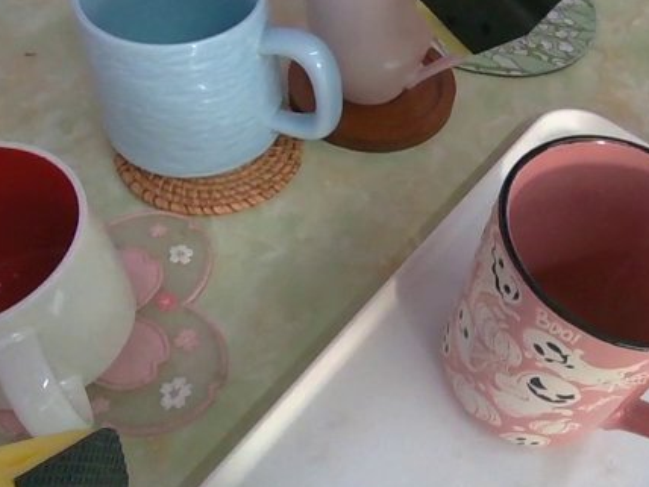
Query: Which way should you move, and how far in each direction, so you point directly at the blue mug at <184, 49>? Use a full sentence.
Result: To line the gripper up with the blue mug at <184, 49>, it should move 10.2 centimeters left and 1.7 centimeters up.
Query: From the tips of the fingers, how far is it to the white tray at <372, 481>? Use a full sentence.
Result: The Euclidean distance from the gripper fingertips to the white tray at <372, 481> is 17.9 centimeters.
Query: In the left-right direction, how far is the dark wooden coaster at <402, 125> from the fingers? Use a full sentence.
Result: The lateral move that lines the hand up with the dark wooden coaster at <402, 125> is 0.6 centimeters left.
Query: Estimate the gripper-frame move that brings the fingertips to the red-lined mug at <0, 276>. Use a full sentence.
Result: Using the gripper's own axes, the move from the fingertips to the red-lined mug at <0, 276> is 19.1 centimeters left, 7.8 centimeters down and 15.9 centimeters forward.
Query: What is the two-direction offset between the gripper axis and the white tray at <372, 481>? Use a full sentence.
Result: The sideways and vertical offset from the gripper's axis to the white tray at <372, 481> is 1.6 centimeters left and 14.5 centimeters down.
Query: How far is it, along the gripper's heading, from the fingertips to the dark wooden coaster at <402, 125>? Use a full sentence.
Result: Along the tool axis, the dark wooden coaster at <402, 125> sits beyond the tool tip by 28.8 centimeters.
